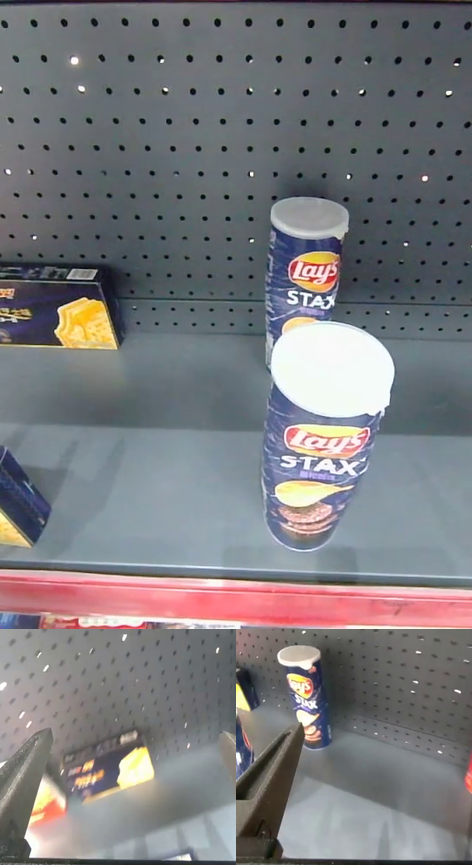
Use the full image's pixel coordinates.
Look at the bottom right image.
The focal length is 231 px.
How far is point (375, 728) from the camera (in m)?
0.53
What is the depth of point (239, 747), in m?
0.29
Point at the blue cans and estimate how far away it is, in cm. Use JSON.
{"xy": [306, 695], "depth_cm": 41.6}
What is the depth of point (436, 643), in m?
0.36
